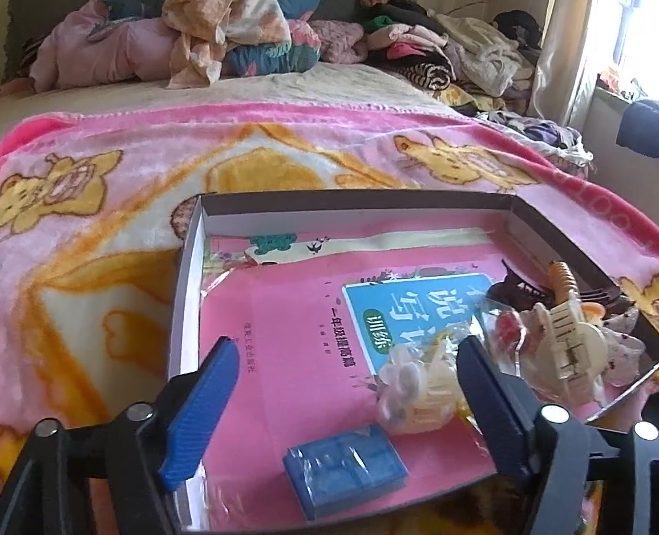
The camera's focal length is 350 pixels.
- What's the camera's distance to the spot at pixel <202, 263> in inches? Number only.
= 9.6
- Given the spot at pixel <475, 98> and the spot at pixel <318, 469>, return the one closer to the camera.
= spot at pixel <318, 469>
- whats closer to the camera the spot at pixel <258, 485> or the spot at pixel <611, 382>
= spot at pixel <258, 485>
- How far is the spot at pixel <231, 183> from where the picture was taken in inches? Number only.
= 13.8
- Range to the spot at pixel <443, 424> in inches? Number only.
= 5.9
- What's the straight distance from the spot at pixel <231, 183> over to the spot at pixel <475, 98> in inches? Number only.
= 61.0
